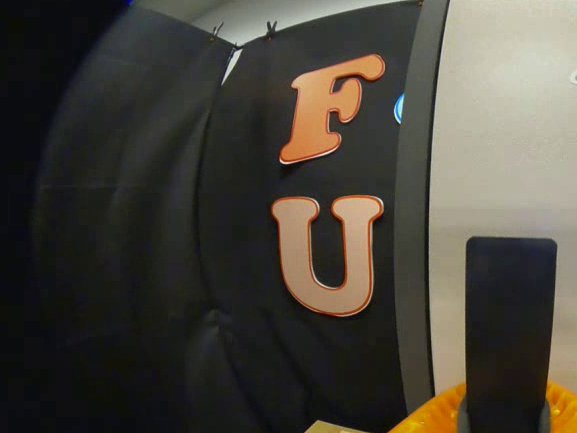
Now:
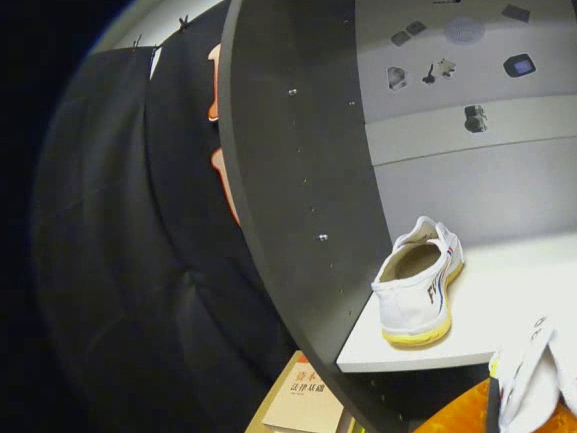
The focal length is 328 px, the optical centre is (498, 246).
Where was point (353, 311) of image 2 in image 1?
hidden
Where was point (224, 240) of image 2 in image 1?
[268, 285]
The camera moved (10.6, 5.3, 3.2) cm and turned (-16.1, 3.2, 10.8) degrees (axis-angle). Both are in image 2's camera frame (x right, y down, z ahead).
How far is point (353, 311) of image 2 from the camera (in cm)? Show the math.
In image 1: hidden, so can't triangulate
Depth by eye ≈ 30.5 cm
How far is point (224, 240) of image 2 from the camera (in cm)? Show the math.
In image 1: (268, 285)
Lens distortion: too large to triangulate
Depth by eye ≈ 61.9 cm
